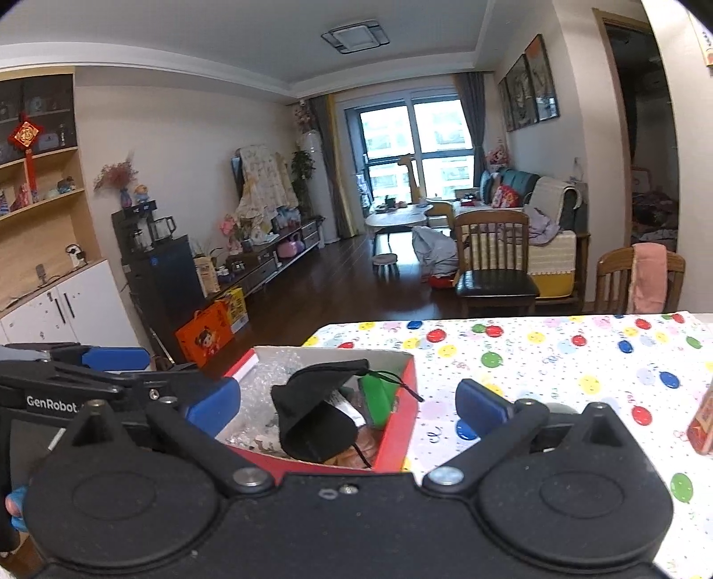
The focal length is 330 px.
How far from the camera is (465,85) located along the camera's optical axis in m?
3.674

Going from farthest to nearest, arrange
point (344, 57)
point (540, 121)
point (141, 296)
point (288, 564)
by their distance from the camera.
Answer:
point (344, 57)
point (540, 121)
point (141, 296)
point (288, 564)

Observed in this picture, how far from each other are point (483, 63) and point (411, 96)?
4.266ft

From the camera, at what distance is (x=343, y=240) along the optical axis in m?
4.916

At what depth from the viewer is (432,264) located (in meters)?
2.600

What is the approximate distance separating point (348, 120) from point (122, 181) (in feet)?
12.118

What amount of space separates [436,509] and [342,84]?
4.758 metres

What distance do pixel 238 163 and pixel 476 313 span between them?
2859 millimetres

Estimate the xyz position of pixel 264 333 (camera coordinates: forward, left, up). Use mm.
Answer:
(2535, 671, -226)

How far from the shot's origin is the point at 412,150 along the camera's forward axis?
14.906 feet

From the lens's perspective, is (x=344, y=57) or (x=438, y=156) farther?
(x=438, y=156)

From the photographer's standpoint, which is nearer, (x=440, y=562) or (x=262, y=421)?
(x=440, y=562)

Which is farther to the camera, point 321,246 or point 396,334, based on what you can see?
point 321,246

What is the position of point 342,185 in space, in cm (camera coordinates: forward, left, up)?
(473.0, 11.8, 177.6)

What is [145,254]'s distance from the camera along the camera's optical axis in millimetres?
1879

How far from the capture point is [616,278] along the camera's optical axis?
0.889m

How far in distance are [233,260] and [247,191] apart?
0.846 metres

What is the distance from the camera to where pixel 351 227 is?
4991 millimetres

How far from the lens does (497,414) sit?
0.330 ft

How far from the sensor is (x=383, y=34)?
2.525 meters

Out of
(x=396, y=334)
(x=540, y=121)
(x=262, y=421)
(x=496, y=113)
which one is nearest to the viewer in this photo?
(x=262, y=421)

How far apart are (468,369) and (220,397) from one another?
509 millimetres

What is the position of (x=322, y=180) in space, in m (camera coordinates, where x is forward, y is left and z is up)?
(4.609, 0.395, 1.806)
